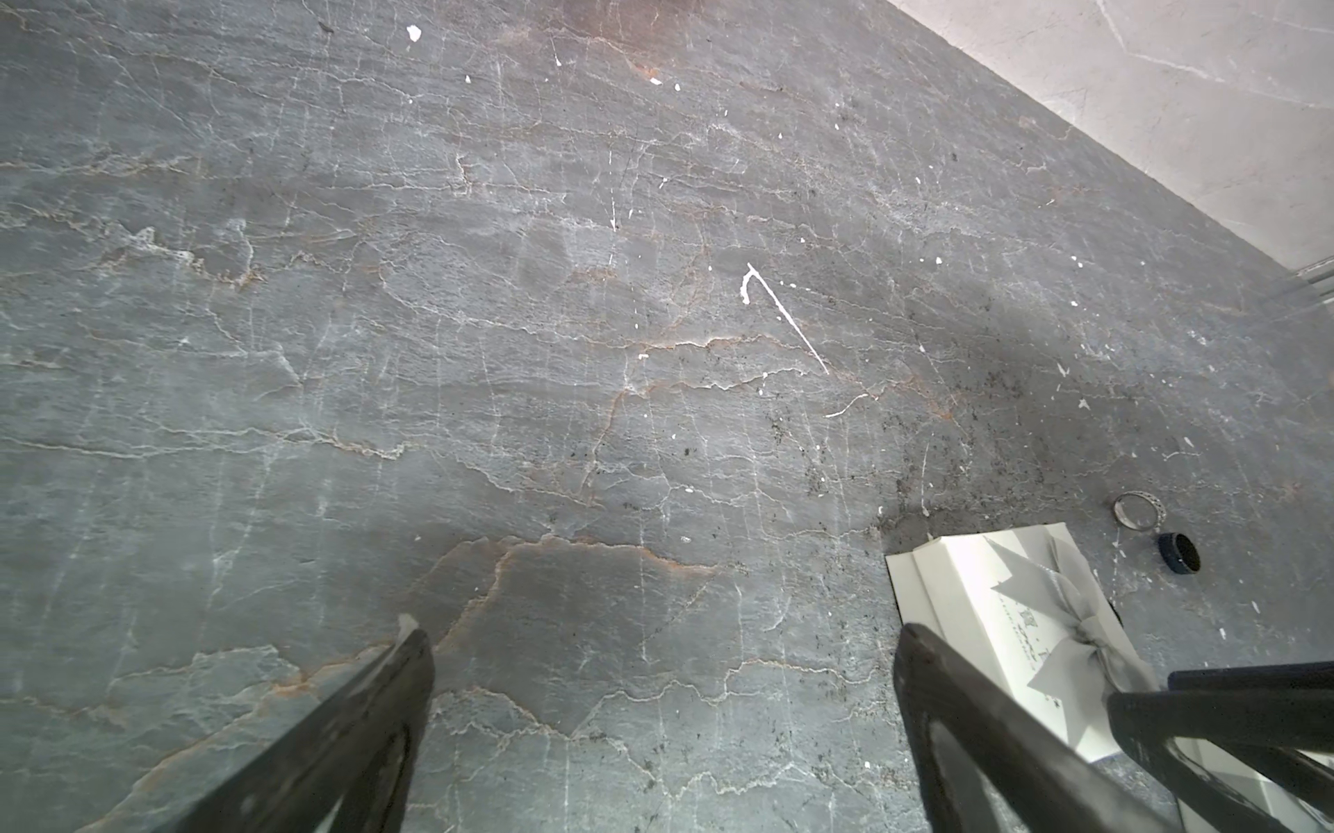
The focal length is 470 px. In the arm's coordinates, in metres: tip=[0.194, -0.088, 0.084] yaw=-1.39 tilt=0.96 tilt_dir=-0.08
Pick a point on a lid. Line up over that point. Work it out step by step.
Lid: at (1025, 634)
Spot straight below the gripper: (589, 651)
Offset right in the image ~ 0.157 m
Offset up in the image ~ 0.005 m
Image right, in the arm's axes = (cos(yaw), sin(yaw)) = (cos(-1.39), sin(-1.39)) = (0.180, -0.984)
Image up, in the arm's axes = (-sin(yaw), cos(yaw)) = (0.984, 0.180)
Move = offset right * image right + offset up * image up = 0.157 * (0.180, -0.984) + 0.005 * (0.984, 0.180) = (0.033, -0.154) m
Target = tip + move = (0.194, -0.088) + (0.033, -0.154) = (0.227, -0.242) m
Length of the move = sqrt(0.033**2 + (-0.154)**2) = 0.157 m
Lined up before the move (within 0.02 m)? 0.157 >= 0.02, so no
